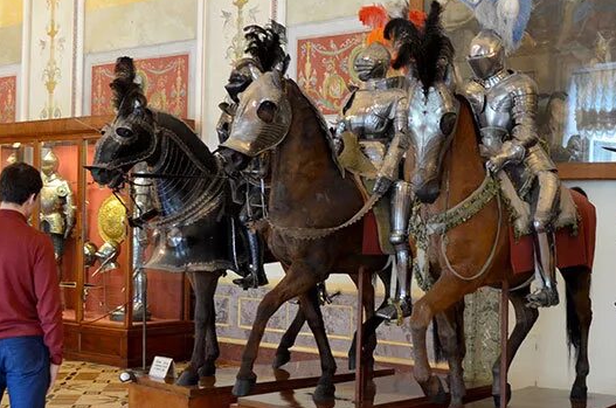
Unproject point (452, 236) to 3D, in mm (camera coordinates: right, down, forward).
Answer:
(867, 196, 5746)

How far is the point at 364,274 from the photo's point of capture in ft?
23.3

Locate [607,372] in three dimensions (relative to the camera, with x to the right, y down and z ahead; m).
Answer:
(2.65, 1.49, 8.41)

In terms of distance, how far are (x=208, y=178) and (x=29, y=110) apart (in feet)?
24.6

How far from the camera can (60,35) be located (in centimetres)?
1370

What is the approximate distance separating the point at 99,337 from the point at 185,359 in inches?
39.4

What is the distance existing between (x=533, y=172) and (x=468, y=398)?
1990 millimetres

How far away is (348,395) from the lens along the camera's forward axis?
22.7 feet

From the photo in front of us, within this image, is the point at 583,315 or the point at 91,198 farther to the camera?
the point at 91,198

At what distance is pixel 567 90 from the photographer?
861 centimetres

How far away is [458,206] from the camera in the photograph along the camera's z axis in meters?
5.73

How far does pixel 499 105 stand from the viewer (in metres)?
5.92

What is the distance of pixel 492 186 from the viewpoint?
5.83m

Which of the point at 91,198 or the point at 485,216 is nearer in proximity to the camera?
the point at 485,216

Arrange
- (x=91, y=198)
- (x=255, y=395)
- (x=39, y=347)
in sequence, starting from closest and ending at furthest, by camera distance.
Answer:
(x=39, y=347) → (x=255, y=395) → (x=91, y=198)

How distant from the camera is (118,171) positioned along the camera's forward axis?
7039 mm

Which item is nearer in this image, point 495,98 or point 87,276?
point 495,98

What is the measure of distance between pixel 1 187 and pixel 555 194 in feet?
10.6

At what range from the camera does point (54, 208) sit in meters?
11.4

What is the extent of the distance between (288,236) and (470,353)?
2969mm

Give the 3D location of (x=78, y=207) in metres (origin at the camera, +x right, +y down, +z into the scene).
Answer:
(-2.65, 0.04, 11.43)

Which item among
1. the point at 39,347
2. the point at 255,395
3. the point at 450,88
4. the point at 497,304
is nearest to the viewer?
the point at 39,347

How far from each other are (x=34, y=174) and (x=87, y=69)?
896cm
